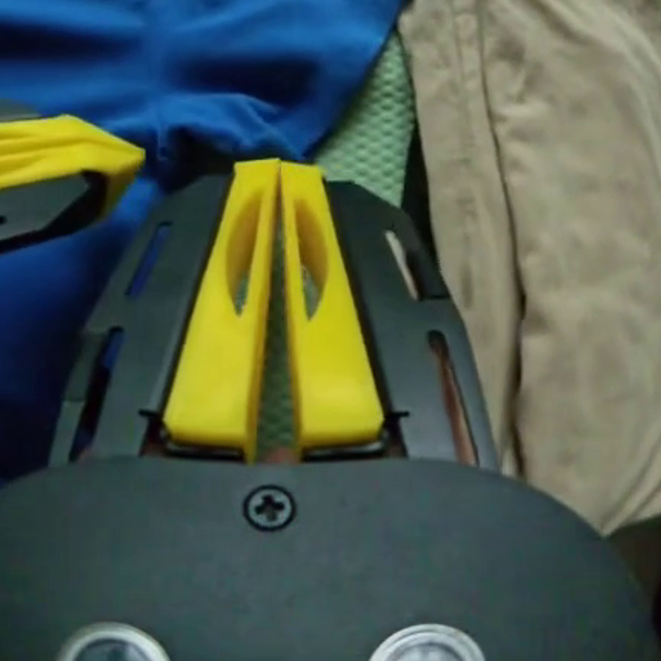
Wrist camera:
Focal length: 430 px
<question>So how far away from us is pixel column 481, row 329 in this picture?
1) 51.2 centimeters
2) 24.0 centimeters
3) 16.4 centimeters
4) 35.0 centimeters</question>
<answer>3)</answer>
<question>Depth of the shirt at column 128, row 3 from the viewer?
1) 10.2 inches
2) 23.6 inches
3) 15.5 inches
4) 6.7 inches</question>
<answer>4)</answer>
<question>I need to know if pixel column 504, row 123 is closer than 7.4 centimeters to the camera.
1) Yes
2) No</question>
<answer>2)</answer>
